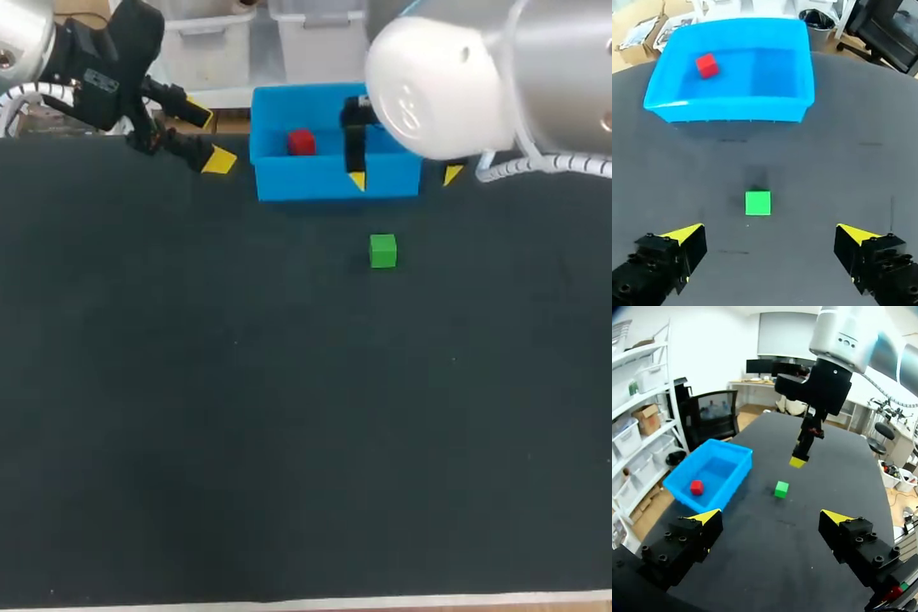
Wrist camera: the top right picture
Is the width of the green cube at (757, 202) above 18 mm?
yes

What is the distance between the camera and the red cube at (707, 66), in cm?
23.9

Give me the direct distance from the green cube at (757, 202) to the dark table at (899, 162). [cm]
24.5

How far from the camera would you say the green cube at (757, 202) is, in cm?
21.1

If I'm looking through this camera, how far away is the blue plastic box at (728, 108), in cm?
21.0

